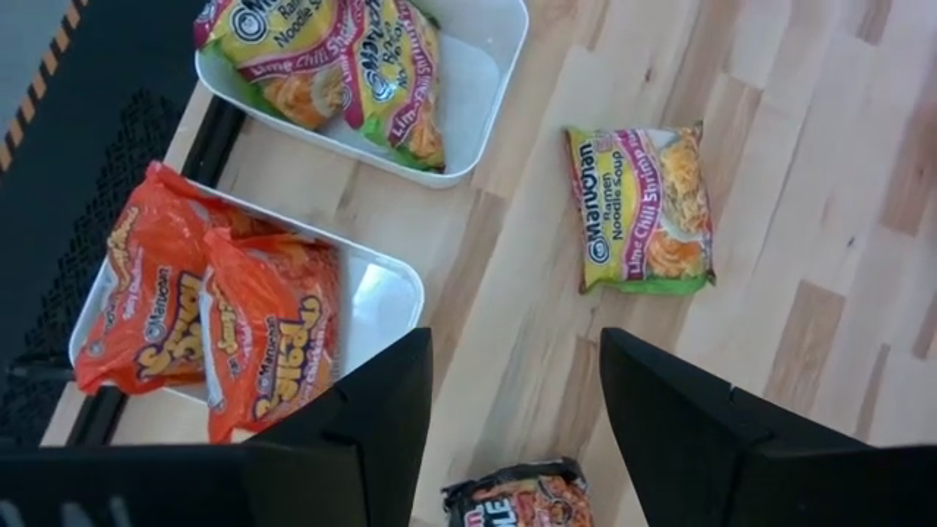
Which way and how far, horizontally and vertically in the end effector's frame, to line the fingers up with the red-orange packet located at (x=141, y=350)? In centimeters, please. left 20.8, then down 8.5
